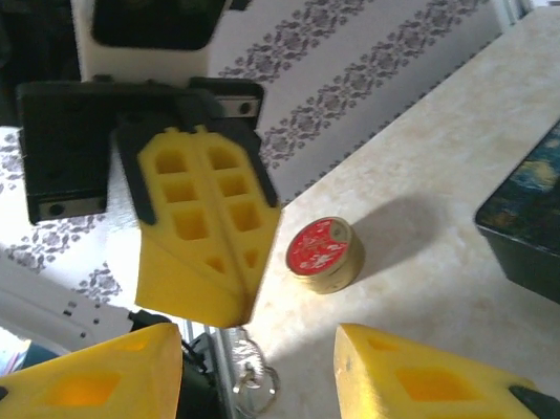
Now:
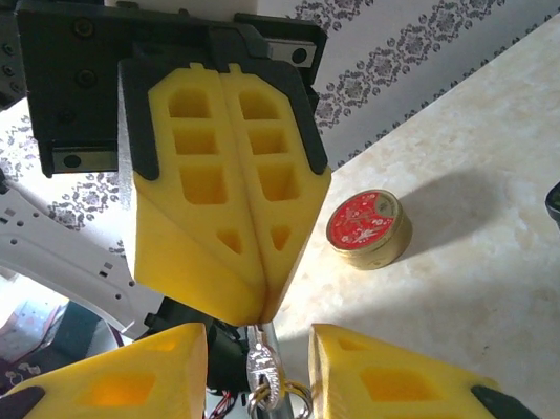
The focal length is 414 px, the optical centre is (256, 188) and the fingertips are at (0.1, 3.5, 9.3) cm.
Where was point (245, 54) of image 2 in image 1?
[207, 117]
